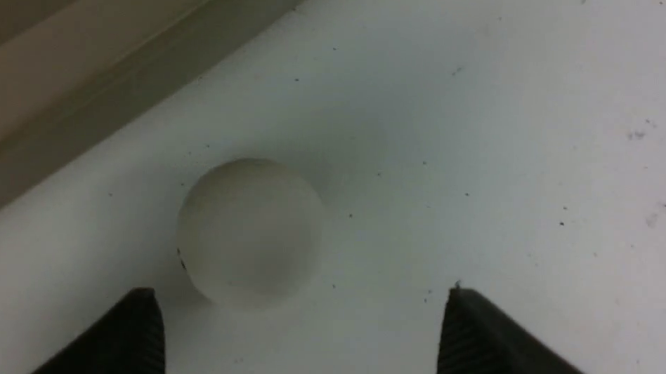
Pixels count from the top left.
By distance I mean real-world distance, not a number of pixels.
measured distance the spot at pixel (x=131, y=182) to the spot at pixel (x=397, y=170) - 3 inches
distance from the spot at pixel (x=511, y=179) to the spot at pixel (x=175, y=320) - 5 inches
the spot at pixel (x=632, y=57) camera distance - 10 inches
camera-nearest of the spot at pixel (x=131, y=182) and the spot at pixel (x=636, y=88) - The spot at pixel (x=131, y=182)
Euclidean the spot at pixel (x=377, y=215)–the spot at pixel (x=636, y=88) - 5 inches
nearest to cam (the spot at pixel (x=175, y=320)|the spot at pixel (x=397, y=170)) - The spot at pixel (x=175, y=320)
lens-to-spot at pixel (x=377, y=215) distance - 8 inches
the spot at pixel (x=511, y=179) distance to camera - 9 inches
